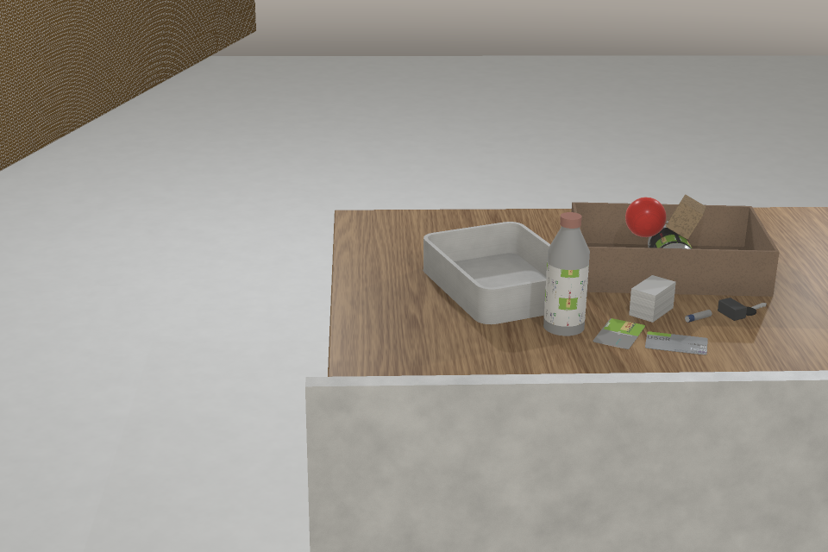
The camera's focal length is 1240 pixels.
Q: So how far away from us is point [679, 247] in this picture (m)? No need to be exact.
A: roughly 1.9 m
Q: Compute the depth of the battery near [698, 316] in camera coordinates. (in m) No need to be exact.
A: roughly 1.8 m
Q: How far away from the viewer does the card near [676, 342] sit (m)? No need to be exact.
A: roughly 1.8 m
